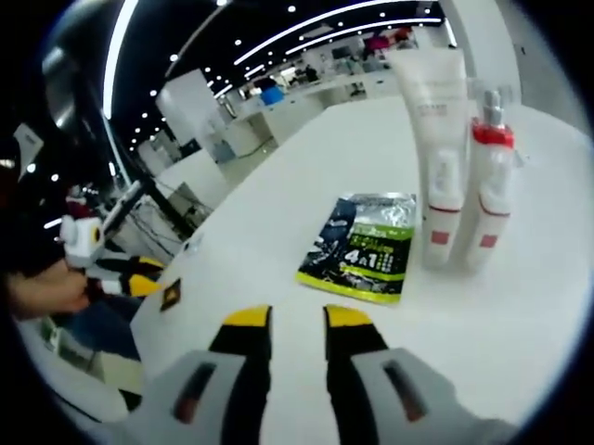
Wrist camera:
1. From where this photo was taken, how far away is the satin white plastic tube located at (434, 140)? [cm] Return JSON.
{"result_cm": 10.7}
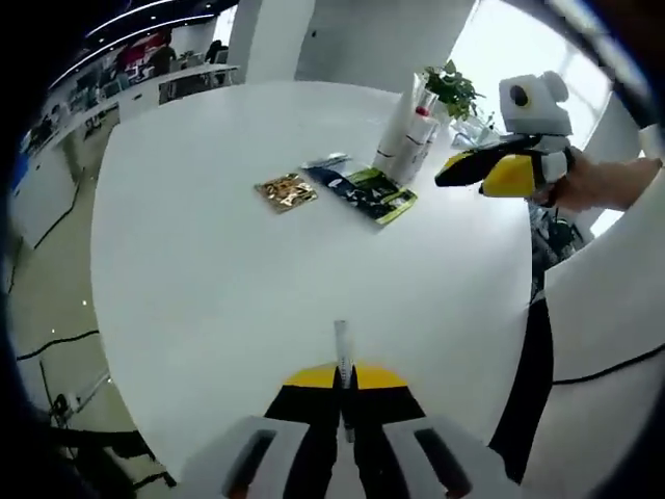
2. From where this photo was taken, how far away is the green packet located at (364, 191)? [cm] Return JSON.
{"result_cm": 29.5}
